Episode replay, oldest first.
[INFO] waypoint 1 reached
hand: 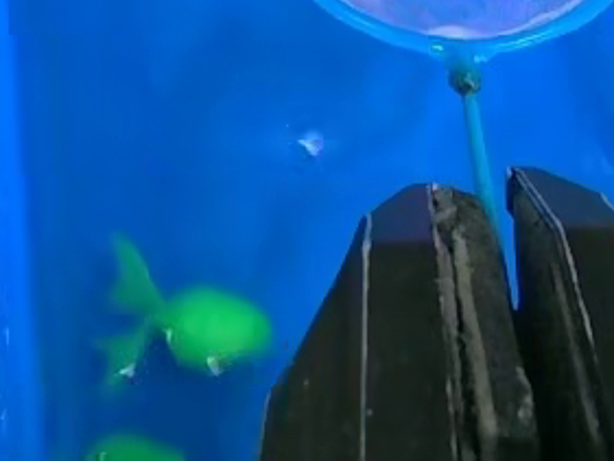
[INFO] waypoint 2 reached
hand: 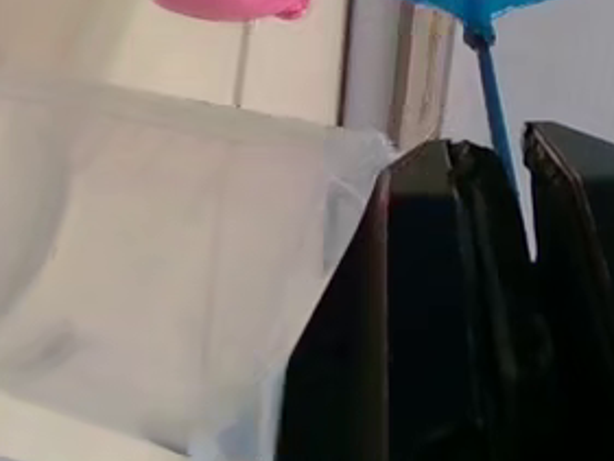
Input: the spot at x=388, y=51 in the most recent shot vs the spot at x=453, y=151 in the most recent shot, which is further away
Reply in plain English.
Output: That's the spot at x=388, y=51 in the most recent shot.
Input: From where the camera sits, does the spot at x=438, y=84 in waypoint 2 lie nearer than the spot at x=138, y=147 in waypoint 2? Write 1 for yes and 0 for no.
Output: 0
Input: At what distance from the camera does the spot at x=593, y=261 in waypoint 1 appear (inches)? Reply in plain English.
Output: 2.7 inches, roughly.
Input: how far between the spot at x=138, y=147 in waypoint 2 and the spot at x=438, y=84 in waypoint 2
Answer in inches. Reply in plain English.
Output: 14.7 inches
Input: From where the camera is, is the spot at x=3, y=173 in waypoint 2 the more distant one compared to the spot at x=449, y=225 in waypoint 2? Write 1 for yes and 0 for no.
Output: 1
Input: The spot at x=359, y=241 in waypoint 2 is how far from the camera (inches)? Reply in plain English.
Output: The camera is 2.9 inches from the spot at x=359, y=241 in waypoint 2.
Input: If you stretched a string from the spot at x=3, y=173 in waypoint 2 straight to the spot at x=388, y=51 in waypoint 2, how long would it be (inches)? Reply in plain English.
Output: That's roughly 14.0 inches.
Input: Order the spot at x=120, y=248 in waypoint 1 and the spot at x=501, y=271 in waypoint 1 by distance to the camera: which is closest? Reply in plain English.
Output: Should be the spot at x=501, y=271 in waypoint 1.
